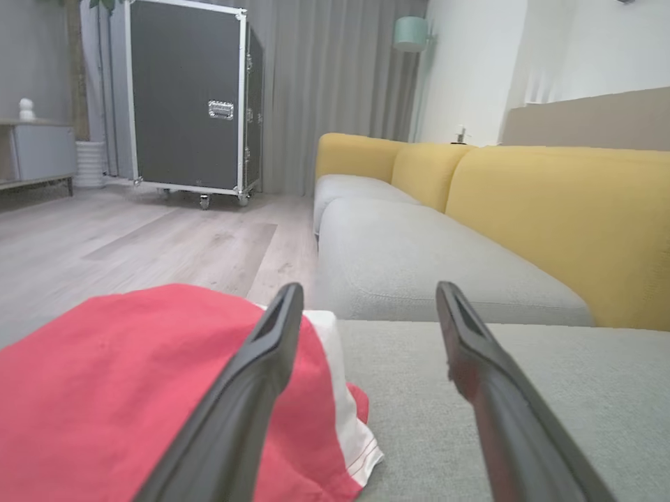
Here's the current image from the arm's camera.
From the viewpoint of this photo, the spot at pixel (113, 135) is 331 centimetres away.
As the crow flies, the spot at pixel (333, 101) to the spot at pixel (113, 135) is 205 centimetres.
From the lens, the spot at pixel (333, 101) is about 340 centimetres away.
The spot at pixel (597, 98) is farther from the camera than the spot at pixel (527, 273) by 36 centimetres.
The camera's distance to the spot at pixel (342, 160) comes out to 274 centimetres.
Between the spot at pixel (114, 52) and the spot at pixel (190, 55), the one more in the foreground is the spot at pixel (190, 55).
